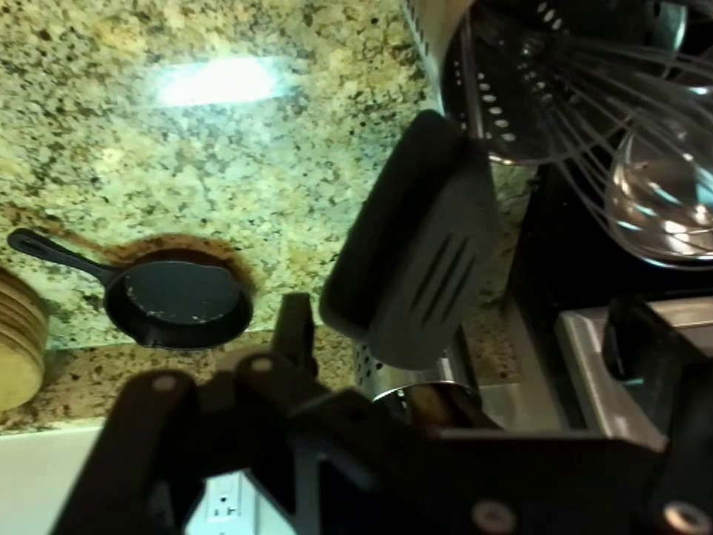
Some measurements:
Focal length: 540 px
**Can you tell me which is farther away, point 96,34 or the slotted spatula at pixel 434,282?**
Point 96,34.

